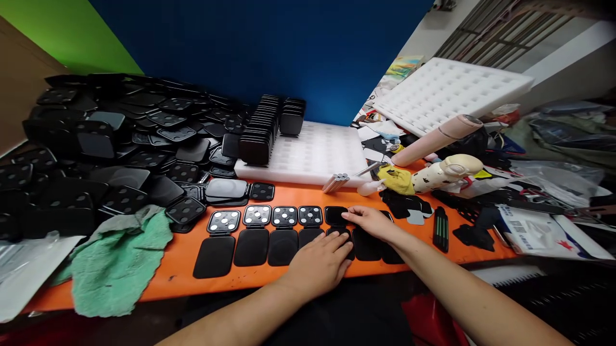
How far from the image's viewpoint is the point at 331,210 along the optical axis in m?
0.384

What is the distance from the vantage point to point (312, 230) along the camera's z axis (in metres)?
0.344

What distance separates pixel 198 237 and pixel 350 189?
383 millimetres

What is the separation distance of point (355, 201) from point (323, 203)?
0.090 m

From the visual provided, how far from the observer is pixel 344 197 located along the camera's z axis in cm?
41.5

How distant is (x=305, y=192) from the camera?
1.343ft

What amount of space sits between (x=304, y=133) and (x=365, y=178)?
0.829ft

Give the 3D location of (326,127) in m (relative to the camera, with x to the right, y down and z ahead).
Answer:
(0.065, -0.196, 0.515)

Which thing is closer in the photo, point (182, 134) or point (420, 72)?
point (182, 134)

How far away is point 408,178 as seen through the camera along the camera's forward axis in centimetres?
45.3

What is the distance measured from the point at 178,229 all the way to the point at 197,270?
0.362 feet

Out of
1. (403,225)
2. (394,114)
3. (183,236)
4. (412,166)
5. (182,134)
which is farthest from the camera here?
(394,114)

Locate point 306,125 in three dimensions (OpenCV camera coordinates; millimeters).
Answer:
(-2, -198, 499)

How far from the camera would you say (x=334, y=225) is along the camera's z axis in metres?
0.359

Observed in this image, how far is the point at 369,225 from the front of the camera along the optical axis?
303 mm

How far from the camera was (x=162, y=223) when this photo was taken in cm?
29.0

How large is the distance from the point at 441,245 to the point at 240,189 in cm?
51.7

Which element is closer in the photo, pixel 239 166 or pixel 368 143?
pixel 239 166

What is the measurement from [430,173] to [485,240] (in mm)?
294

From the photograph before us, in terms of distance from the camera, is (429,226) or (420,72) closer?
(429,226)

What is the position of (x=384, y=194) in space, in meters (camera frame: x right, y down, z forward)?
(0.228, 0.090, 0.449)

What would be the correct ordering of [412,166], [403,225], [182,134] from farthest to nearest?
[412,166], [403,225], [182,134]

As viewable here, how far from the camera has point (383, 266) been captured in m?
0.327
